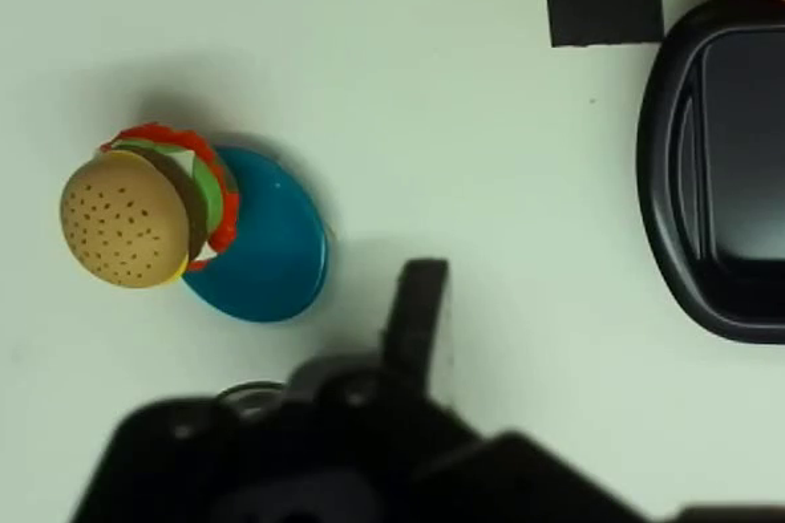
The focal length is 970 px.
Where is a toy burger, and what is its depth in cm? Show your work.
Pixel: (152, 193)
Opposite edges: (79, 260), (219, 158)
Span in pixels = sqrt((219 - 79)**2 + (260 - 158)**2) = 173 px
Real span ~ 7.8 cm
Depth = focal length * real span / span in pixels = 970 * 7.8 / 173 = 43.7 cm
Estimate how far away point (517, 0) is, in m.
0.429
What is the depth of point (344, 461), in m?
0.107
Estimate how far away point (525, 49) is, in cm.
43.6
